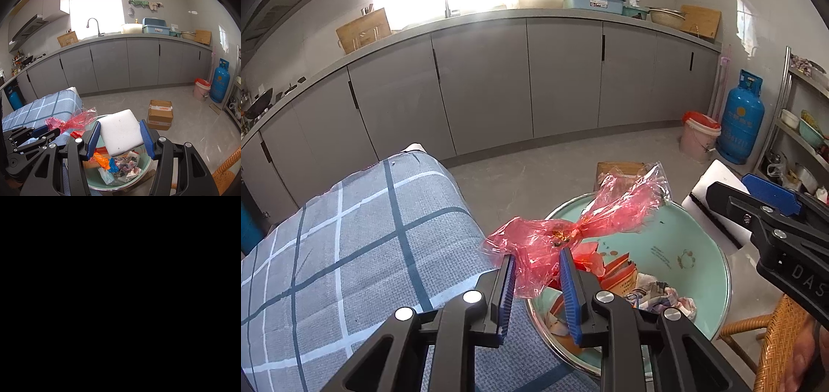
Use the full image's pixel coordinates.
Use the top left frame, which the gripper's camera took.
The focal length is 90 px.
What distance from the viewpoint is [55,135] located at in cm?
13.5

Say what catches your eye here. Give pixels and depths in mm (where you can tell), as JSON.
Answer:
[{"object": "pink bucket", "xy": [201, 90]}, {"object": "cardboard box", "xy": [160, 114], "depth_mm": 676}, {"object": "wrapper", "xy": [75, 119], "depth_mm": 155}, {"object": "white foam block", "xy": [122, 131], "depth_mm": 114}]

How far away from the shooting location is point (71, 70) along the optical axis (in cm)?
104.2

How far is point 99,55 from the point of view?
97.7cm

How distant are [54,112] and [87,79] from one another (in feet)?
2.931

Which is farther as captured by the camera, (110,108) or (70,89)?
(110,108)

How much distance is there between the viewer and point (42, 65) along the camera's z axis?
93.6cm

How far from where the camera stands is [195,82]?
0.910 meters

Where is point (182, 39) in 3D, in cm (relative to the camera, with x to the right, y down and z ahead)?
(84.5, -79.9, 82.6)

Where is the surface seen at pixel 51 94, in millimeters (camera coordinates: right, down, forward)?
(-391, -23, 434)

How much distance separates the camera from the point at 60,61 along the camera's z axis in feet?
3.139

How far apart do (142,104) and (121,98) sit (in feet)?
0.980

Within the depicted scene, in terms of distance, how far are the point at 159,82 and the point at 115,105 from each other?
697mm

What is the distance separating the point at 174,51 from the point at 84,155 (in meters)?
1.343

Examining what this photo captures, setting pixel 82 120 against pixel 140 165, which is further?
pixel 140 165

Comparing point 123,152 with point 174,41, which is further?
point 174,41

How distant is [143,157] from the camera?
220 mm

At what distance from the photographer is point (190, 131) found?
2.142ft
